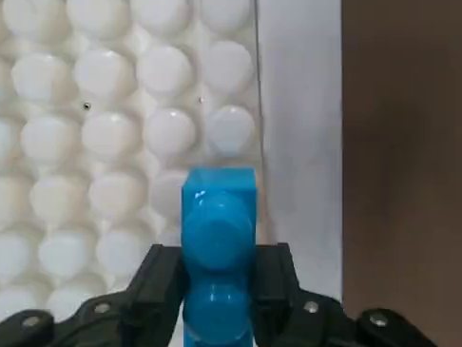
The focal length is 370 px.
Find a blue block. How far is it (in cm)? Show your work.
Position in the image: (218, 241)
Endpoints: (185, 269), (250, 269)
Size in the image = 250 - 185 = 65 px
Physical size ≈ 2.2 cm
Depth = focal length × physical size / size in the image = 370 × 2.2 / 65 = 12.5 cm
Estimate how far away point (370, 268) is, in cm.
22.7
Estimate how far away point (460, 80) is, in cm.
21.0
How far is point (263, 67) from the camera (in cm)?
20.2
